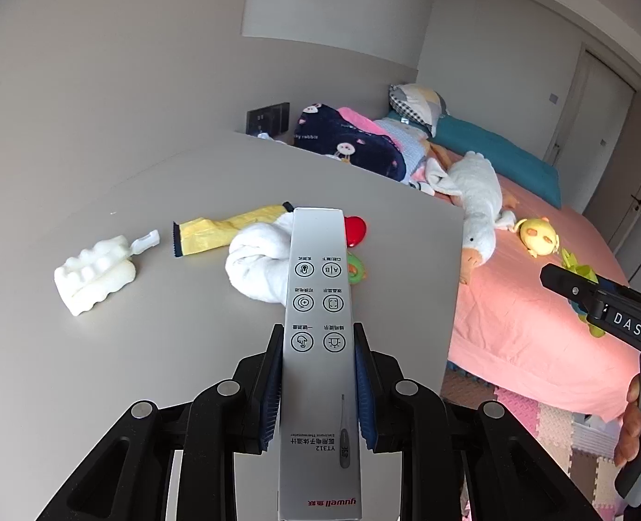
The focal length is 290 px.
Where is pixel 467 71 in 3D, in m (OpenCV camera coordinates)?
(1.426, -1.847, 2.069)

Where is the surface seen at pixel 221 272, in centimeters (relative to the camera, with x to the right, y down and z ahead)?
(-9.4, 1.1, 26.3)

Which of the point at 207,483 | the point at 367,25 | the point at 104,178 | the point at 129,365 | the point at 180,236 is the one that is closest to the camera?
the point at 207,483

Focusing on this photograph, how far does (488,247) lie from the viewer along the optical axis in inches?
30.38

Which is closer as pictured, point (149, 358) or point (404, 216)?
point (149, 358)

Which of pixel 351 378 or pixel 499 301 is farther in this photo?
pixel 499 301

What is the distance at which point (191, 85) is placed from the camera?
395 mm

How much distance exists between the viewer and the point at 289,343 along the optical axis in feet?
0.330

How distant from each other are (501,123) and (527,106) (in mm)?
372

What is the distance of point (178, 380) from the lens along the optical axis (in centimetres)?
17.7

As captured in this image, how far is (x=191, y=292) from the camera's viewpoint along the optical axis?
0.238 m

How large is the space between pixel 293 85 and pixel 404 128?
1.011 m

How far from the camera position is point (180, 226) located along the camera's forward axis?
27.5cm

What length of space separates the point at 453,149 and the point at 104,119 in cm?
190.3

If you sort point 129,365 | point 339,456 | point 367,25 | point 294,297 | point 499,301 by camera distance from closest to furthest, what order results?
point 339,456
point 294,297
point 129,365
point 499,301
point 367,25

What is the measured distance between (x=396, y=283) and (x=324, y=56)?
0.800 meters

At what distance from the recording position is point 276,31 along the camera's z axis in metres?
0.499

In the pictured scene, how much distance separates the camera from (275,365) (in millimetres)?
92

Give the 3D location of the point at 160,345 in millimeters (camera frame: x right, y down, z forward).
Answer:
(-127, 66, 194)

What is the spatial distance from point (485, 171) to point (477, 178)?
112mm

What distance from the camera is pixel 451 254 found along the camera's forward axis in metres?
0.347

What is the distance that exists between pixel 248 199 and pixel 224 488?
352mm

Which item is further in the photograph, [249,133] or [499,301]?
[499,301]
